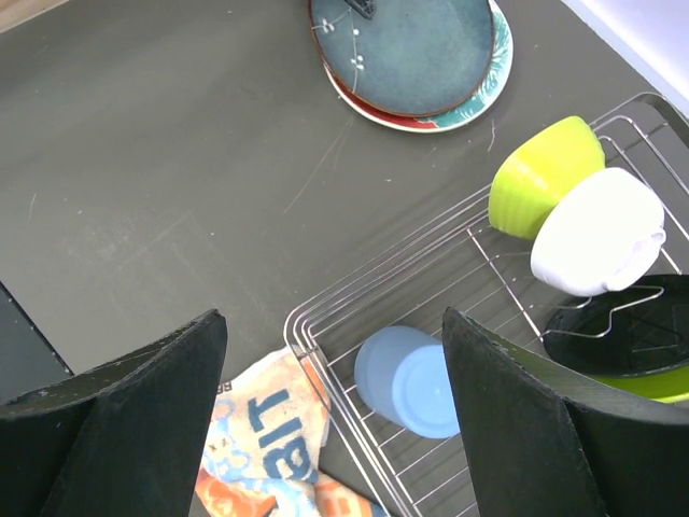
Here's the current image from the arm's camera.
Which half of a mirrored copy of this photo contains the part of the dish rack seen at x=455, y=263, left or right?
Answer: left
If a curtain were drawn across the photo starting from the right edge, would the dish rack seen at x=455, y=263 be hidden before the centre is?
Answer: yes
